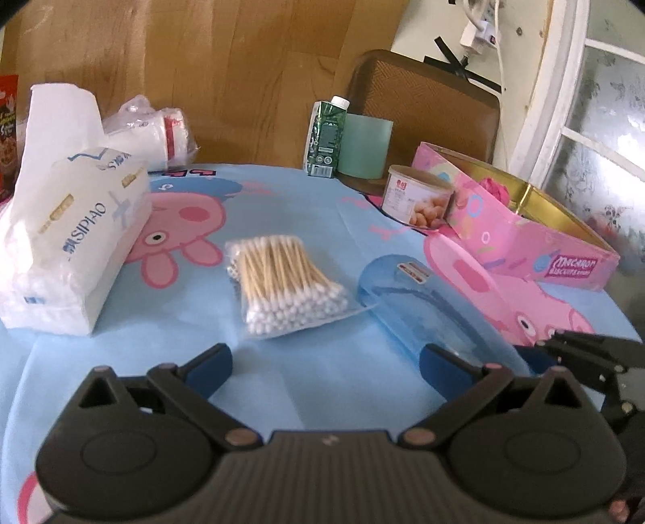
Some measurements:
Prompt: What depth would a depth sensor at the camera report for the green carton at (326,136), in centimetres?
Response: 41.8

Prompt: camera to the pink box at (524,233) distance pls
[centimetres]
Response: 26.3

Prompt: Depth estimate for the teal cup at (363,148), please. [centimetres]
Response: 43.3

